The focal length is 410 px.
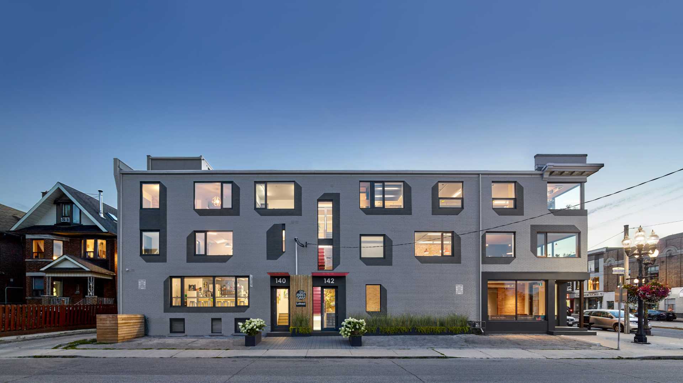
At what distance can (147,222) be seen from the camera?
22.6m

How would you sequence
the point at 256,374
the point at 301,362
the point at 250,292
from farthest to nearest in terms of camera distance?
1. the point at 250,292
2. the point at 301,362
3. the point at 256,374

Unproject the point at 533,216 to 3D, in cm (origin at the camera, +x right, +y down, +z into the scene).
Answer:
(1065, 139, 2297)

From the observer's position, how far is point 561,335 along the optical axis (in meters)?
21.8

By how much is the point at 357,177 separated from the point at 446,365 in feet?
37.3

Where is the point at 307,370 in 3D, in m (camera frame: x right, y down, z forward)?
(-1.09, 5.76, 13.28)

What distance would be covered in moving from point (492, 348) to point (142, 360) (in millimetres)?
14272

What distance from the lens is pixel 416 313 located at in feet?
72.5

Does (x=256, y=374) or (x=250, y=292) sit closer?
(x=256, y=374)

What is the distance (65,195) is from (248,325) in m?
22.7

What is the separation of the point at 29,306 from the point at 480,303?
2447 centimetres

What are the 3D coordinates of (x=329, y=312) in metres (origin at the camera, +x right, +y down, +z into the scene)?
(-0.64, 6.48, 22.05)

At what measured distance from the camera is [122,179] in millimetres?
22594

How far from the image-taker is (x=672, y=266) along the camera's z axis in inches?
1922

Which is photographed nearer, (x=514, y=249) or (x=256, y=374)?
(x=256, y=374)

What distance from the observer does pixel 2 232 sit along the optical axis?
34062 millimetres

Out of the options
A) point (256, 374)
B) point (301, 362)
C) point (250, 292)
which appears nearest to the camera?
point (256, 374)

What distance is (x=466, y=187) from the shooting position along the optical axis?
75.6 feet

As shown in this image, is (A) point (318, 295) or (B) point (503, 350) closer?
(B) point (503, 350)

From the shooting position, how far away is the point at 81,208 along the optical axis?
102ft

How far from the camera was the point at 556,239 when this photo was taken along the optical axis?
75.7 feet

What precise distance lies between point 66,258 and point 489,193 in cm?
2888

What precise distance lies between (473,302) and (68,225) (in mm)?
29857
